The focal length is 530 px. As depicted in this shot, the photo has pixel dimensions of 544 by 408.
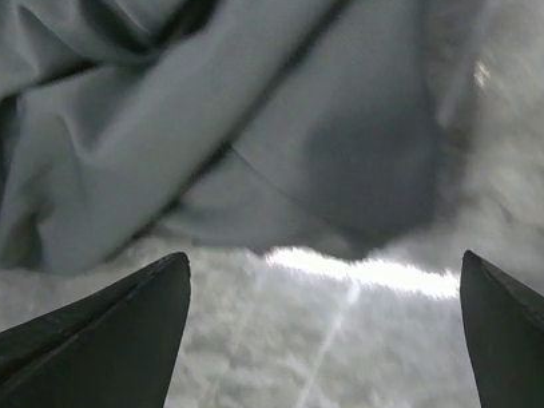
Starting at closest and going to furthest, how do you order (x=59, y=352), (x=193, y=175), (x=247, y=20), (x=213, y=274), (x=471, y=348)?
(x=59, y=352) < (x=471, y=348) < (x=247, y=20) < (x=193, y=175) < (x=213, y=274)

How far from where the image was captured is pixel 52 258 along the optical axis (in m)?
0.27

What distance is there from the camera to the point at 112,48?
0.646 ft

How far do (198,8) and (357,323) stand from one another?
13.4 cm

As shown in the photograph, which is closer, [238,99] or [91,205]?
[238,99]

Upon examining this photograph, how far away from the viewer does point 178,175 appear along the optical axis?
0.19 metres

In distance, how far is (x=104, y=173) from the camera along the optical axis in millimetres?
201

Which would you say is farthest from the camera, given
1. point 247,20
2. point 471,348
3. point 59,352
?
point 247,20

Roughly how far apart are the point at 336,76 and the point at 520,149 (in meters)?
0.07

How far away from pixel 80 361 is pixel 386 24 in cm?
11.5

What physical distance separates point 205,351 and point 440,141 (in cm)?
15.2

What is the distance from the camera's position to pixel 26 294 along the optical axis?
336 mm

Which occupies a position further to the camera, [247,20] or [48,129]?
[48,129]

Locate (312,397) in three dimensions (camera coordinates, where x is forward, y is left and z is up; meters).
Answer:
(0.229, -0.018, -0.084)

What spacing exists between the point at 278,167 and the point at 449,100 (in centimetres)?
6.6

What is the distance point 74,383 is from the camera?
91mm

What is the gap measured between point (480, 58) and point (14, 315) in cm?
31.1

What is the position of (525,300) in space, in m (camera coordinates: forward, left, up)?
(0.100, -0.051, -0.019)

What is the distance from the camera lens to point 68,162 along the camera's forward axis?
0.713 feet

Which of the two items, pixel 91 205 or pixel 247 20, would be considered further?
pixel 91 205

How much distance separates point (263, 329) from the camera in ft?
0.78

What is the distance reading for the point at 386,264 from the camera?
0.20 m

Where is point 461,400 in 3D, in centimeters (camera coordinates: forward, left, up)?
(19.1, -7.2, -7.4)
